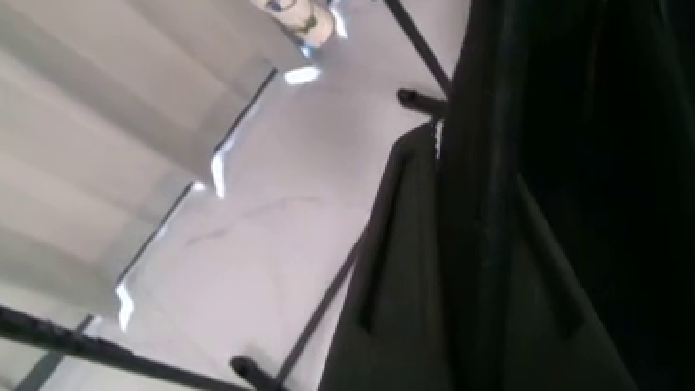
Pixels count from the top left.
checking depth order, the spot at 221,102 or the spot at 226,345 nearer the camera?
the spot at 226,345
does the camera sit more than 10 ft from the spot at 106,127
no
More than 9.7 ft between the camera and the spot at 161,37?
no
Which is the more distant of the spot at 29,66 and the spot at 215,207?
the spot at 215,207
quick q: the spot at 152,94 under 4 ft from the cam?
no
